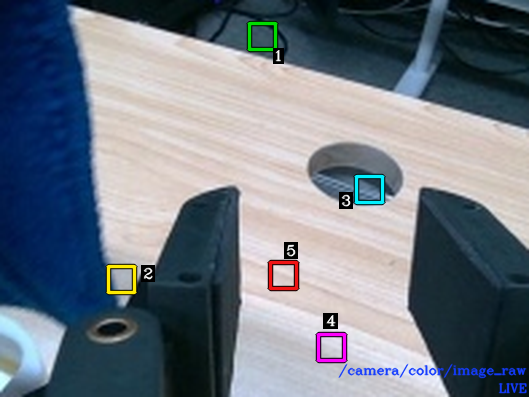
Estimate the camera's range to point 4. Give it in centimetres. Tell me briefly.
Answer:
22.6 cm, roughly.
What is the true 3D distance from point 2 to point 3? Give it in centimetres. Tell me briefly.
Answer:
Around 13.9 cm.
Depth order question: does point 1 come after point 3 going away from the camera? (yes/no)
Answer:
yes
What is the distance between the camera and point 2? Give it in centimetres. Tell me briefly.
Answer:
Somewhere near 24.6 cm.
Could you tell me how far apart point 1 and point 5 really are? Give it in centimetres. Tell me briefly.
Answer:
Looks like 154.8 cm.
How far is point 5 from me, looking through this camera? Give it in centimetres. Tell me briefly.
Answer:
Looks like 25.2 cm.
